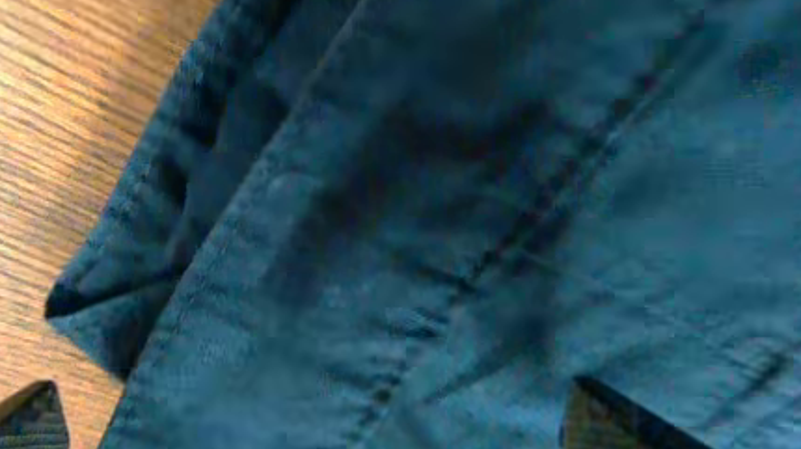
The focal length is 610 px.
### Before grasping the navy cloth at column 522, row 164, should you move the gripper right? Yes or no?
Yes

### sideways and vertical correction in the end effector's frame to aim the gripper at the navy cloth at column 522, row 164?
To center the navy cloth at column 522, row 164 on the tool axis, the gripper moves 1.2 inches right and 1.5 inches up.

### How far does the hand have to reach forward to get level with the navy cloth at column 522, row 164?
For the fingertips to be even with the navy cloth at column 522, row 164, the arm must advance 0.4 inches.

